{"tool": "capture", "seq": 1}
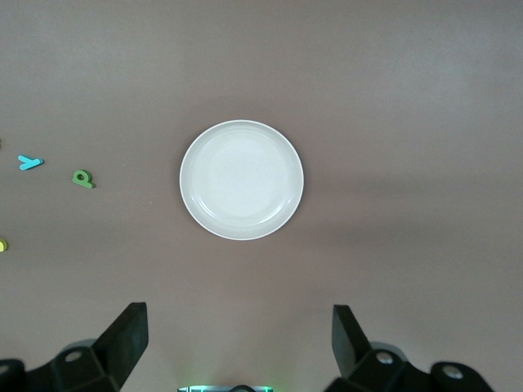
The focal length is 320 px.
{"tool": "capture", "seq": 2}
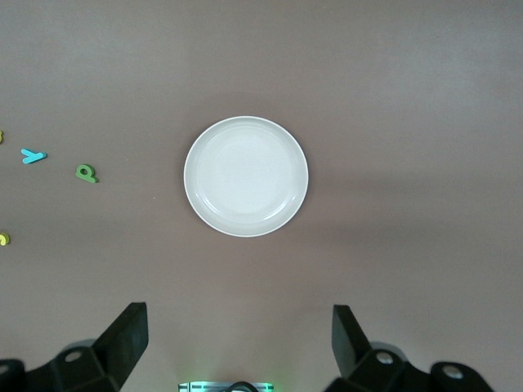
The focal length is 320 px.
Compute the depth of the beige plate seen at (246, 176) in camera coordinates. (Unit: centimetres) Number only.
52.2
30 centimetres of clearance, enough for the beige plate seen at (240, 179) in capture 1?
Yes.
